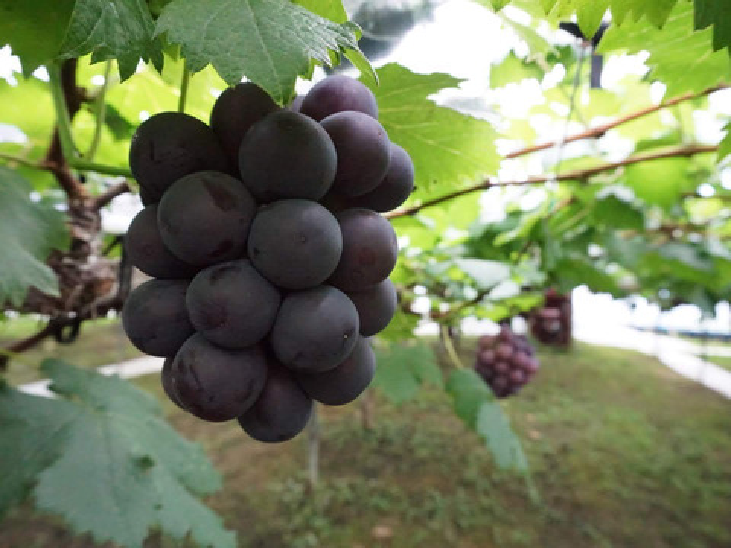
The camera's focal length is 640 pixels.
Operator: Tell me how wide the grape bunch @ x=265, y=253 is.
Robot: 10.7 centimetres
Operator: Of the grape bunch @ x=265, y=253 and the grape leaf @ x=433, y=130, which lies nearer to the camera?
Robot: the grape bunch
